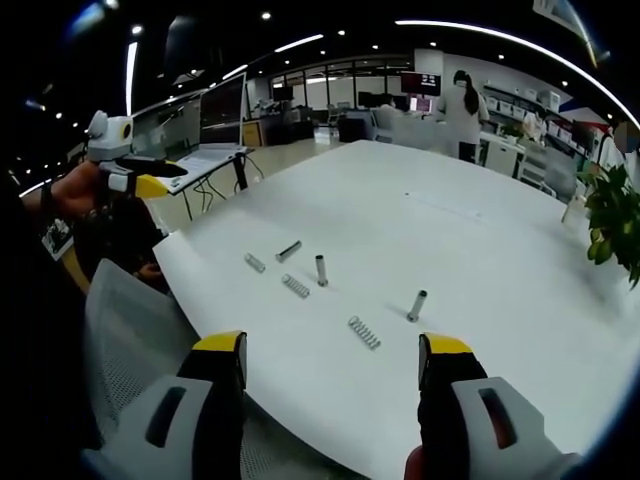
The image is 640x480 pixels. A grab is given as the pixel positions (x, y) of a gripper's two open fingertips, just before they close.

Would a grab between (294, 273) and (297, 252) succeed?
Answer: No

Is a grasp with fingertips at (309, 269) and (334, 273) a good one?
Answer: Yes

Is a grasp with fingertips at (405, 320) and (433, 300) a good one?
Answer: Yes

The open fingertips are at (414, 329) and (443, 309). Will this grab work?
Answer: No

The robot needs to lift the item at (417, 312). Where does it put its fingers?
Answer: [[406, 302], [427, 311]]

